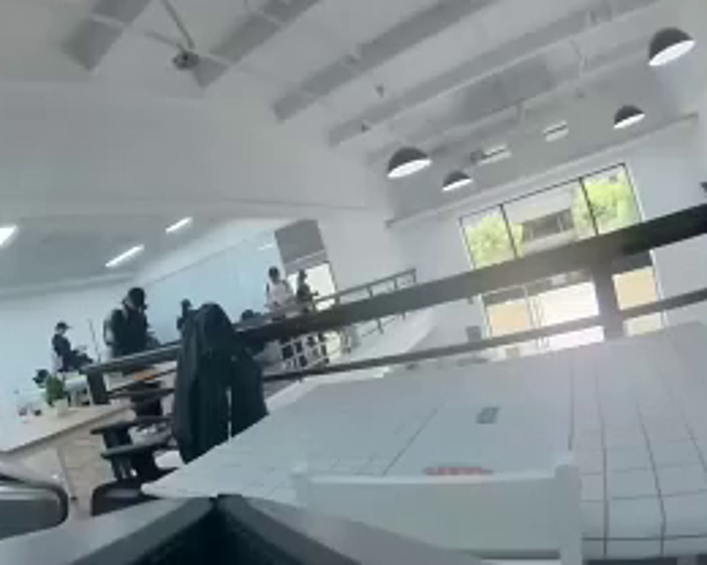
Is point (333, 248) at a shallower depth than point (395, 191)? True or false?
true
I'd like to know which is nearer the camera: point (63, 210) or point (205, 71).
point (63, 210)
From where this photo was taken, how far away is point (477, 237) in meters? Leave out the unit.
6.25
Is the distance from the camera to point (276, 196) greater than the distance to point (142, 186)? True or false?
true
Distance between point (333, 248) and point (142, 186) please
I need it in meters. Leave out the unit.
2.68
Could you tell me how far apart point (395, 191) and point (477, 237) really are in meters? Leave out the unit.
1.36
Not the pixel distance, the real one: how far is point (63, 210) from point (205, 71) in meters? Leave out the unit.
2.17
